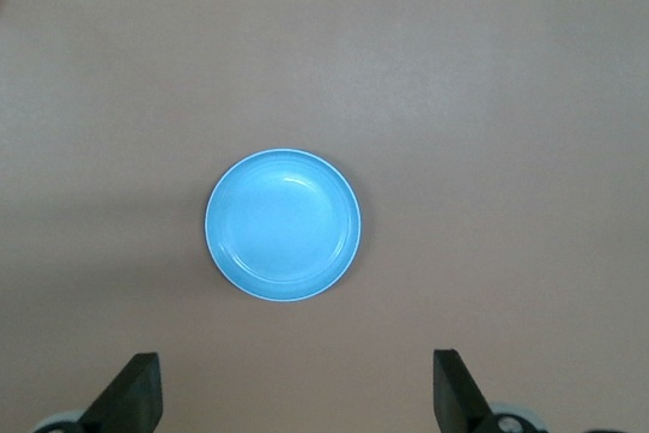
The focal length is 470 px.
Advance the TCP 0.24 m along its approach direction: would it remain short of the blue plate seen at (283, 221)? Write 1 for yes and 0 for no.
1
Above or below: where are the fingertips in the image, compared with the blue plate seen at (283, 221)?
Below
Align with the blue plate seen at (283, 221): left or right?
Left
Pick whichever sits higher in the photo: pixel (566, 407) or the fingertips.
The fingertips
